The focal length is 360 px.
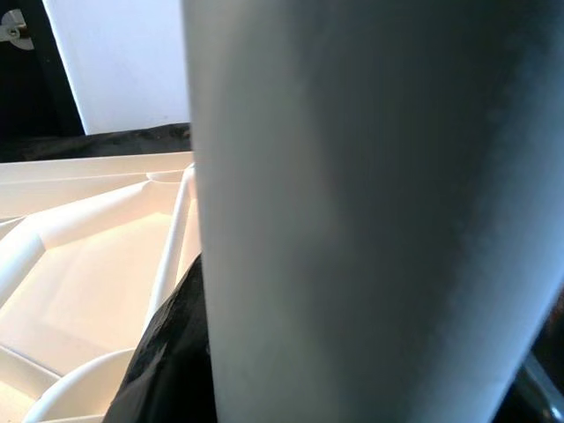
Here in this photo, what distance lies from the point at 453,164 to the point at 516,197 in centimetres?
1.2

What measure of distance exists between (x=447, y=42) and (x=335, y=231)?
29mm

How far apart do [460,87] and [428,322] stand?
0.035 meters

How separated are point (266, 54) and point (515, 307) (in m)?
0.058

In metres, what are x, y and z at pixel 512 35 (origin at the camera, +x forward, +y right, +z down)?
(0.044, 0.029, -0.021)

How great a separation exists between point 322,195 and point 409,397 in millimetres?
38

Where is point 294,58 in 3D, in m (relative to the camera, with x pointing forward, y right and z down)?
(0.047, 0.002, -0.019)

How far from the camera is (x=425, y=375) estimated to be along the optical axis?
0.193 feet

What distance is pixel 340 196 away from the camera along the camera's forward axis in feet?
0.167

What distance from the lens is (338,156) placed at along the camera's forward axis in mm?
50

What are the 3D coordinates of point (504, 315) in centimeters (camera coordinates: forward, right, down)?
(5.8, 3.7, 1.8)

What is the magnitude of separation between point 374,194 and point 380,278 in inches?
0.52

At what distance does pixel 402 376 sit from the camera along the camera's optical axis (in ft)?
0.193

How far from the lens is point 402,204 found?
0.164 feet

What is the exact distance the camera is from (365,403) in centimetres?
6.0

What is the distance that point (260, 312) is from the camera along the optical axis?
0.197 feet

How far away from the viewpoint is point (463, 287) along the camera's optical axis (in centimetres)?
5.4

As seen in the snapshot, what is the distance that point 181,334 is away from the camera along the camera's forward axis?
0.215ft
